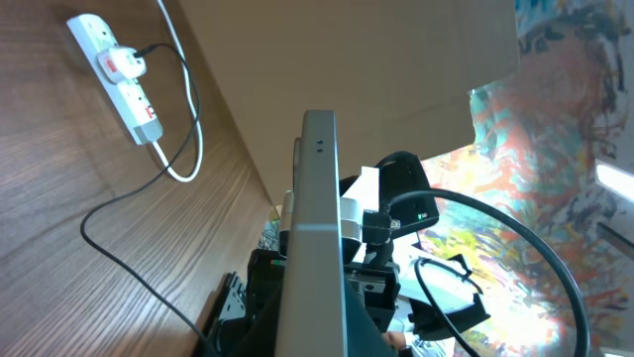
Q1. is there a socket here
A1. Yes

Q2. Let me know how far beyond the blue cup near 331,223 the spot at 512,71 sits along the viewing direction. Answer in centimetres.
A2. Not in this picture

